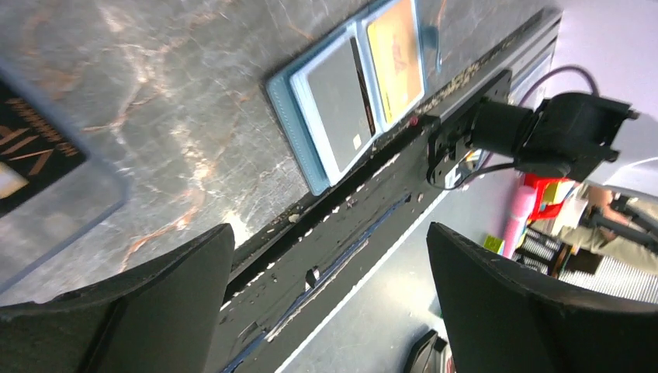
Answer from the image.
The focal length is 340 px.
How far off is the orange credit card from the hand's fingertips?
17.7 cm.
